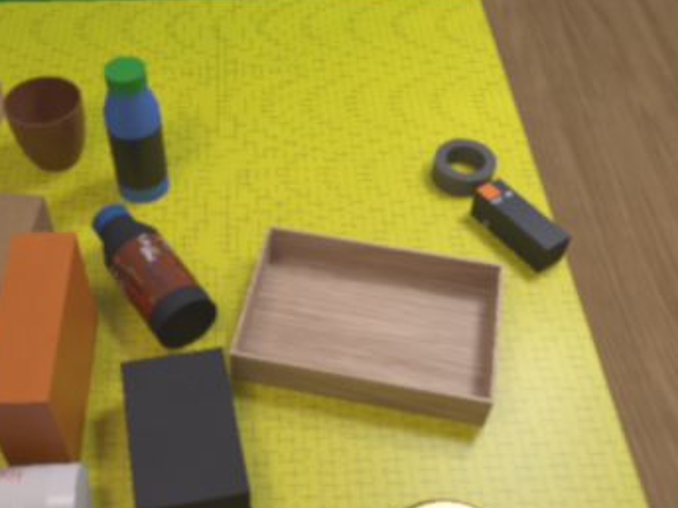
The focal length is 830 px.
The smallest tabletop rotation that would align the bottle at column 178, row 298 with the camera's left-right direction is 54 degrees.
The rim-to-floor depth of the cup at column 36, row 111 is 51 millimeters.
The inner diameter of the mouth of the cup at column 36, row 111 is 58 millimeters.
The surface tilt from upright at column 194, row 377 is 90 degrees.
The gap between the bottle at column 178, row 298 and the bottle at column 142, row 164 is 32 millimeters.
